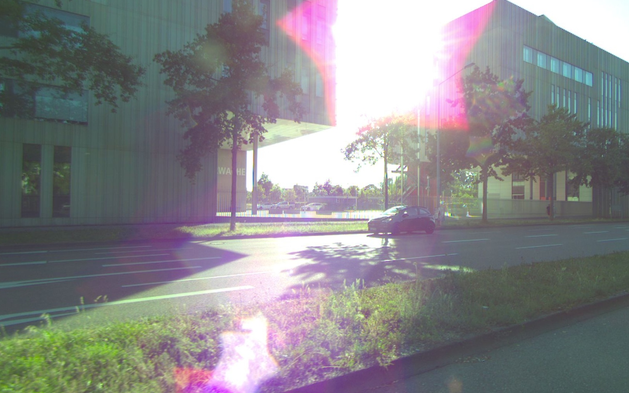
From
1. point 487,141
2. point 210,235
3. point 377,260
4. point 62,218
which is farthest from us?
point 487,141

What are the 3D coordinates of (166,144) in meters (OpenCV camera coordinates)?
(-9.03, -3.04, 23.40)

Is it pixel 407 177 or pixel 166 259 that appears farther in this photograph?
pixel 407 177

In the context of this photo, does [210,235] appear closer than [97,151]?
Yes

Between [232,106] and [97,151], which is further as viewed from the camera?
[97,151]

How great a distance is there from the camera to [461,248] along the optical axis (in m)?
11.6

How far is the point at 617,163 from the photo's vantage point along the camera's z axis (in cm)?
4453

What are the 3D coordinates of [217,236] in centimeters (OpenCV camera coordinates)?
(-418, 167, 1659)

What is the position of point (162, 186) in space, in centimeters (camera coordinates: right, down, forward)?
(-922, -57, 2327)

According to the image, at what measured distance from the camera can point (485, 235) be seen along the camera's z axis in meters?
16.4

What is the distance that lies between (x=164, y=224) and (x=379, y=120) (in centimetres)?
1333

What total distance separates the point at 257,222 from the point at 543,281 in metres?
18.2

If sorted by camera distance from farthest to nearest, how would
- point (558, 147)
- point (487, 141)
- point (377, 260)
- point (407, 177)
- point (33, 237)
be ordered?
point (407, 177), point (558, 147), point (487, 141), point (33, 237), point (377, 260)

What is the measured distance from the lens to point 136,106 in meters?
22.5

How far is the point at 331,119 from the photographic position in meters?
30.0

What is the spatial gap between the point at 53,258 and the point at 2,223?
43.5 ft

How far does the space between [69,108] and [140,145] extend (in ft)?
12.9

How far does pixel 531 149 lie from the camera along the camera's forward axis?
34916 mm

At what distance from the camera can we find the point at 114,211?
71.9 ft

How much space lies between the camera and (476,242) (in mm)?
13631

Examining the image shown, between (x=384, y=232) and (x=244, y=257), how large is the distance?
10.5 meters

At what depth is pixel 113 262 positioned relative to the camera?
8997 millimetres

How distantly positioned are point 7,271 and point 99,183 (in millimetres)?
14881
